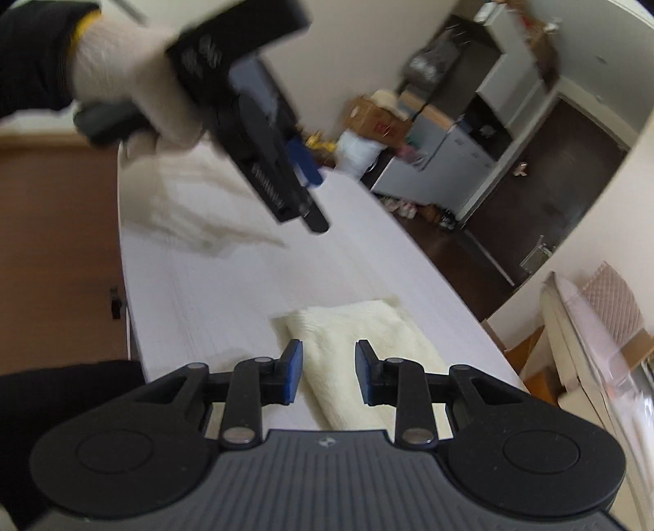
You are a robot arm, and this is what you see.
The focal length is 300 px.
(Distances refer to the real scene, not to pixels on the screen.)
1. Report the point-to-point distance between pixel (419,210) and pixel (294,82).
approximately 1.68 m
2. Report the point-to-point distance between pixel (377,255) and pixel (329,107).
approximately 1.83 m
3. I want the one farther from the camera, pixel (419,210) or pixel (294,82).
pixel (419,210)
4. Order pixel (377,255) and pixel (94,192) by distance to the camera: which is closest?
pixel (377,255)
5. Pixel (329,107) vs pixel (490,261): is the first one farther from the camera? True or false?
false
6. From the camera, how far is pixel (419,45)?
approximately 1.69 m
